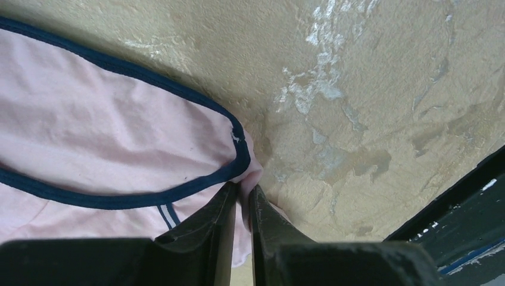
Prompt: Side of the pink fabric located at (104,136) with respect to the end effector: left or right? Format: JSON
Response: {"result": "left"}

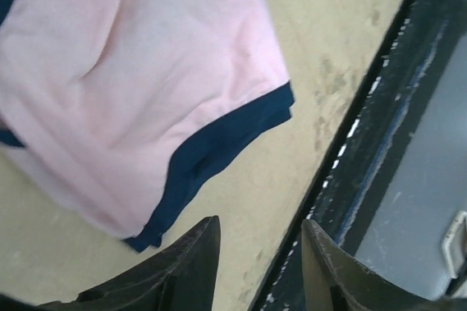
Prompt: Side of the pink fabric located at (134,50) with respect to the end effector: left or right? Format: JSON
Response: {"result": "left"}

